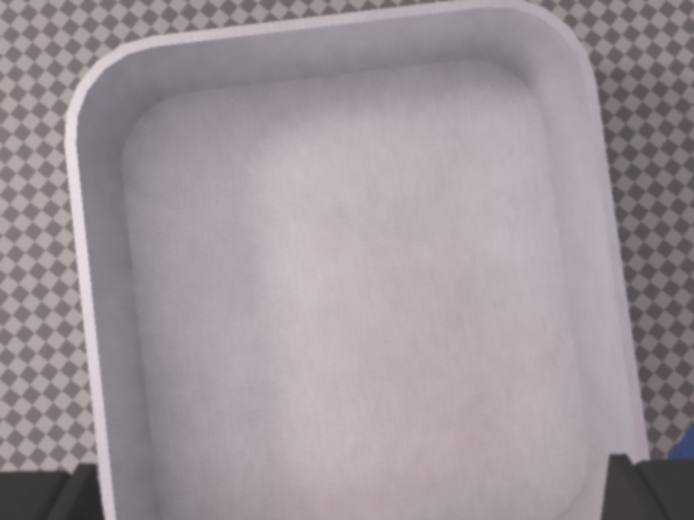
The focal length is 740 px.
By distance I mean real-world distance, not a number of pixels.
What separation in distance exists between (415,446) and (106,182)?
9.97 inches

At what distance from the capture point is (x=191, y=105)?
1.593ft

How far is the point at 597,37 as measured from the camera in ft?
1.621

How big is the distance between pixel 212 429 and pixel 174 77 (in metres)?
0.222

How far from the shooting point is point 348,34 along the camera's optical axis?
0.420 m

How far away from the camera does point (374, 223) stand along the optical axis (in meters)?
0.481

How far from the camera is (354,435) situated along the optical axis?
1.545 feet

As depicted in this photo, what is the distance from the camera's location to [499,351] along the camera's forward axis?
1.560ft

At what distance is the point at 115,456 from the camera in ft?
1.299

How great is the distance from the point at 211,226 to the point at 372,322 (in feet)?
0.401

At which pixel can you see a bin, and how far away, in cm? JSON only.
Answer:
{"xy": [351, 311], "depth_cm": 47.6}

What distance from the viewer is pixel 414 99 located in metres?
0.487

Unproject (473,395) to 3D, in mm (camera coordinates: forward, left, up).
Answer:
(473, -82, -88)

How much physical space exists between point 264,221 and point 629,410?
247 mm

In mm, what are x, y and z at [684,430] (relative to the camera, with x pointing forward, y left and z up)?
(476, -218, -111)
